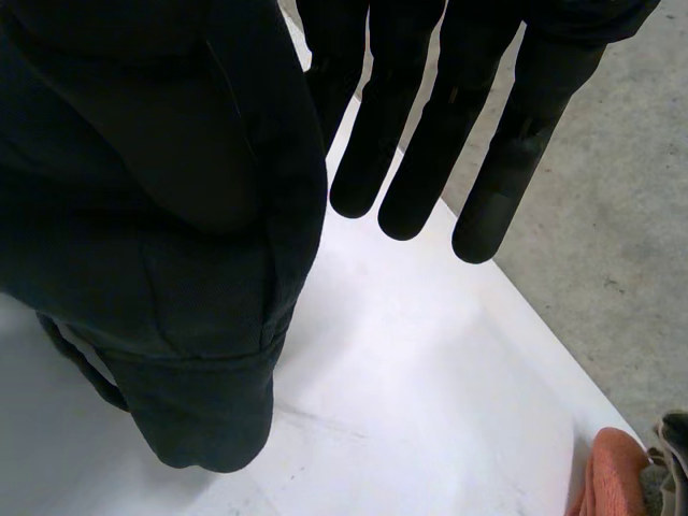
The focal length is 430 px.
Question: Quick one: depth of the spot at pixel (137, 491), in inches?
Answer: 6.8 in

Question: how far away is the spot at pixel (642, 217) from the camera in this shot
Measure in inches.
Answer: 21.8 in

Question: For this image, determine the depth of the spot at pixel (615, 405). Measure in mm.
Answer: 631 mm

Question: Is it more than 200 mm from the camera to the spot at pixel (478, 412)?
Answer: yes

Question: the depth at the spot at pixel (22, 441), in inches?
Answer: 6.4 in

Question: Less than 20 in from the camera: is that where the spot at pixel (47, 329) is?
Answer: yes

